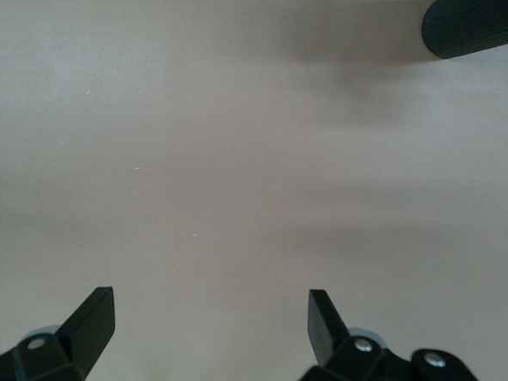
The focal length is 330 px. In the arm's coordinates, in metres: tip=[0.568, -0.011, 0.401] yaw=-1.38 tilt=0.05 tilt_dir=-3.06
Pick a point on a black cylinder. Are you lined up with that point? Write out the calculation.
Black cylinder: at (465, 22)
Where the gripper would land: (228, 174)
Gap right in the picture ~ 0.294 m
Gap up in the picture ~ 0.203 m
Picture right, in the arm's axes = (cos(yaw), sin(yaw)) = (cos(-1.38), sin(-1.38)) = (0.190, -0.982)
Picture up, in the arm's axes = (-sin(yaw), cos(yaw)) = (0.982, 0.190)
Move = gap right * picture right + gap up * picture up = 0.294 * (0.190, -0.982) + 0.203 * (0.982, 0.190) = (0.255, -0.250) m
New position = tip + move = (0.568, -0.011) + (0.255, -0.250) = (0.823, -0.261) m
Length of the move = sqrt(0.255**2 + (-0.250)**2) = 0.357 m
Lined up (within 0.02 m)? 0.357 >= 0.02, so no
